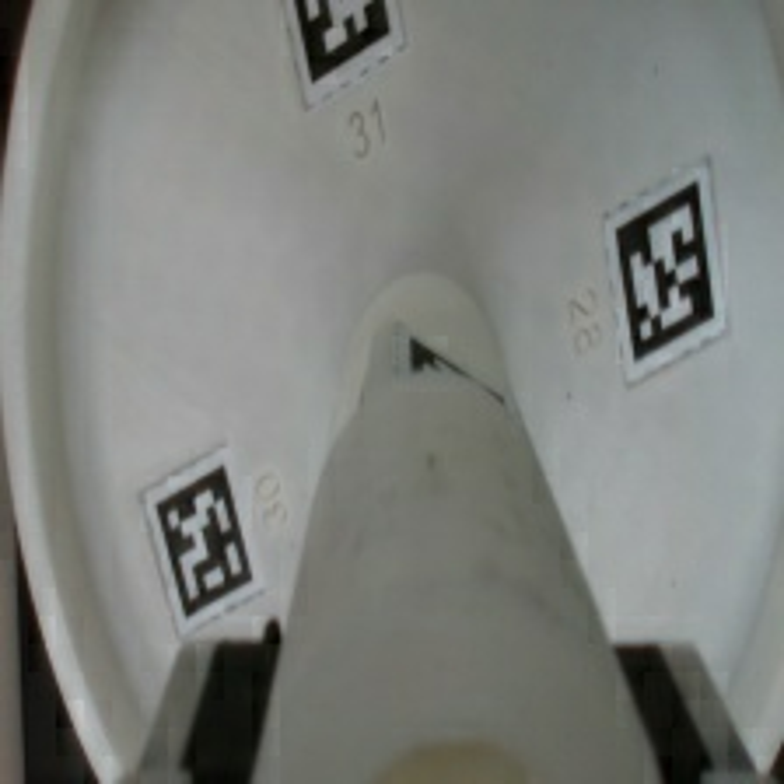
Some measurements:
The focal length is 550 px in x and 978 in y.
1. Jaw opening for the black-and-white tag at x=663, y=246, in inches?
Approximately 1.0 inches.
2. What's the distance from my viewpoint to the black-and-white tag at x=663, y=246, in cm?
It's roughly 13.6 centimeters from the lens.
